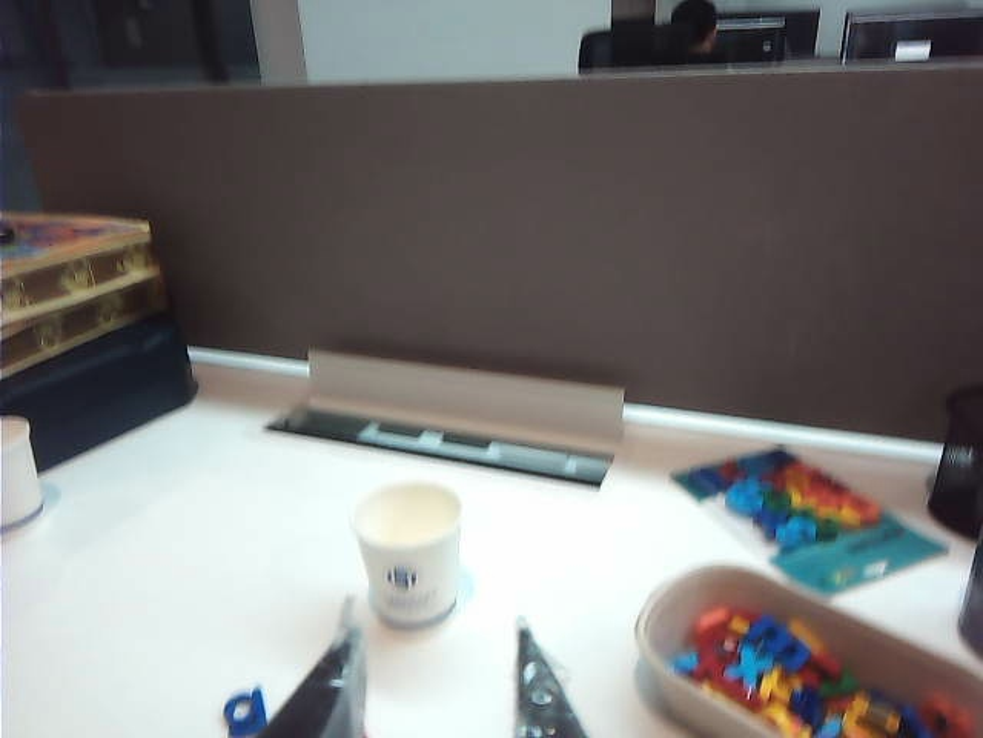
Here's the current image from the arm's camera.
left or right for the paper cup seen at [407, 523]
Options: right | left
left
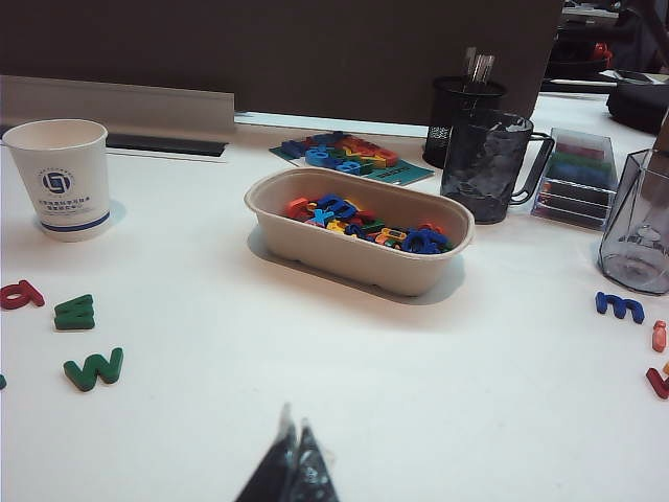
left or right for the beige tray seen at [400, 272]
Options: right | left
right
